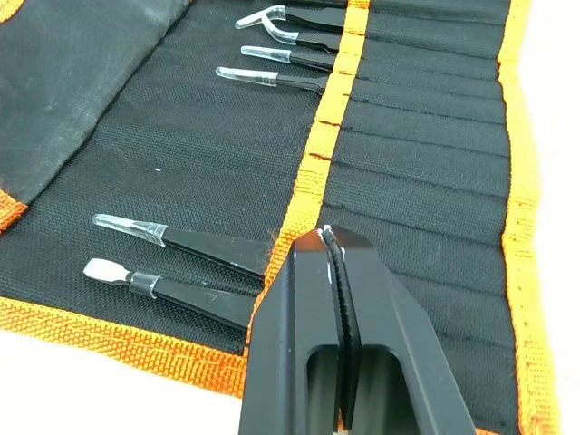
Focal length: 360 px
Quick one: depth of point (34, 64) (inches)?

approx. 5.8 in

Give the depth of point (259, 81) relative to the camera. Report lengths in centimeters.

approx. 15.2 cm

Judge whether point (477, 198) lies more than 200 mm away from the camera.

no

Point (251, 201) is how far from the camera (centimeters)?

approx. 12.3 cm

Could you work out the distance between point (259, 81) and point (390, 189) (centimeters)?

approx. 7.6 cm

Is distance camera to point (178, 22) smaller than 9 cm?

no

